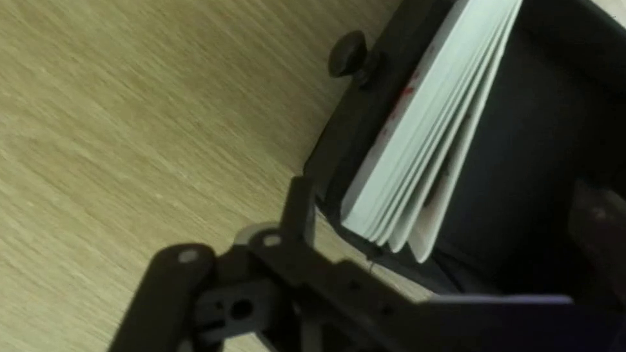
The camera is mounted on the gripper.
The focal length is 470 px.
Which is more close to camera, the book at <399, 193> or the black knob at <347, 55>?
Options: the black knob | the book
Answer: the book
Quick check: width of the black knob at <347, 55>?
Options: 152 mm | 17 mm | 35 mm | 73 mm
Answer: 17 mm
